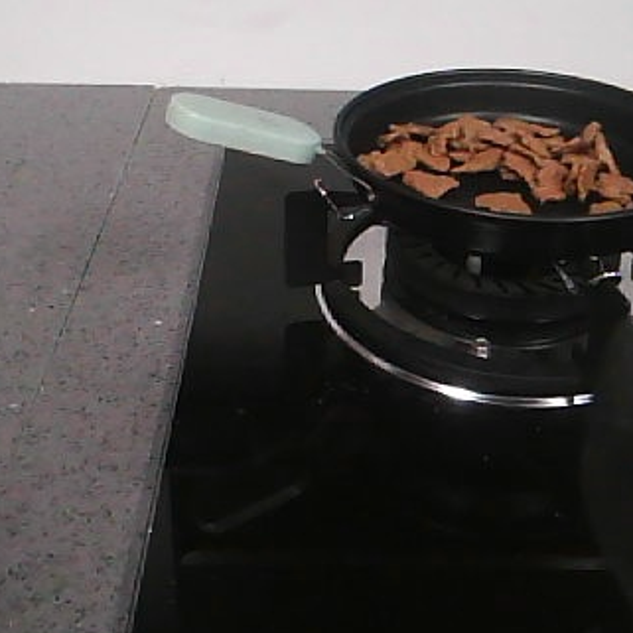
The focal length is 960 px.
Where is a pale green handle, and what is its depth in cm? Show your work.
Location: (229, 125)
Opposite edges: (168, 110), (322, 147)
Span in pixels = √((322 − 168)² + (147 − 110)²) = 158 px
Real span ≈ 6.4 cm
Depth = focal length × real span / span in pixels = 960 × 6.4 / 158 = 38.9 cm
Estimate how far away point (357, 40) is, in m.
0.699
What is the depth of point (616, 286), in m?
0.413
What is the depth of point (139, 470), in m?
0.374
